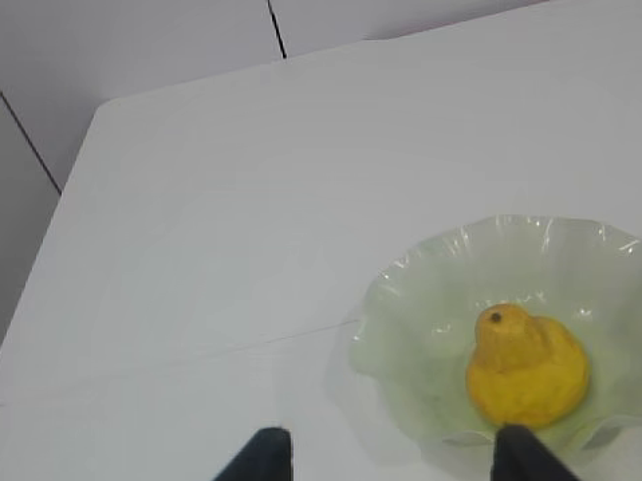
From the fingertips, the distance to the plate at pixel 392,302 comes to 0.351 meters.
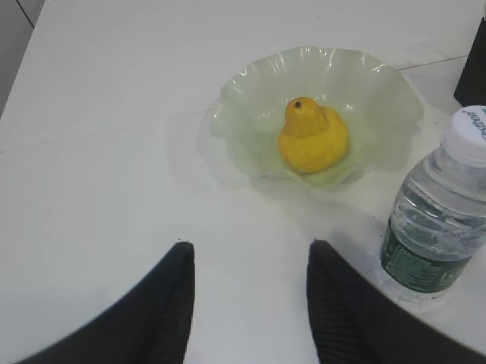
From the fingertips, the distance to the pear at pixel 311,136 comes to 0.266 meters.
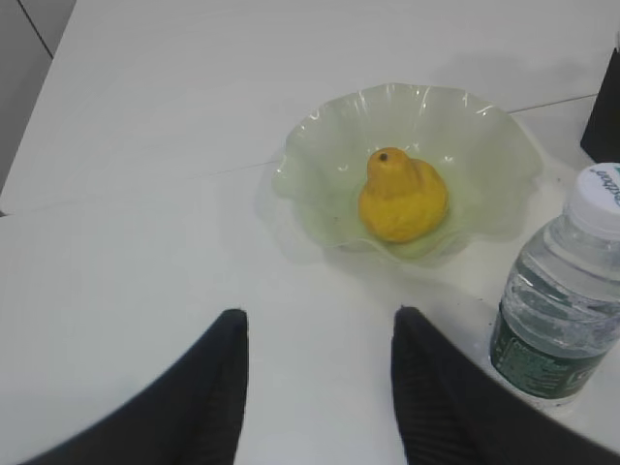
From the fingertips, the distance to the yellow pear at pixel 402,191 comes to 0.266 meters.
